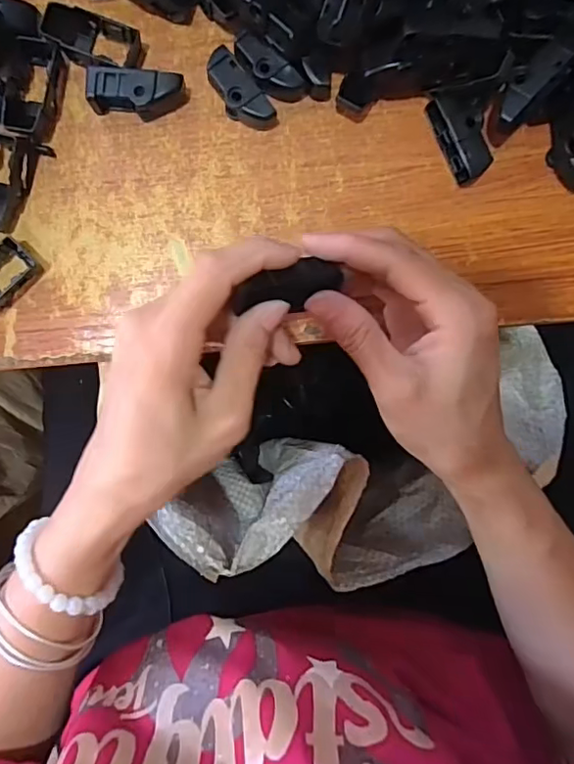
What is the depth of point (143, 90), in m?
0.28
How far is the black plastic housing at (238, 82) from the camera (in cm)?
29.4
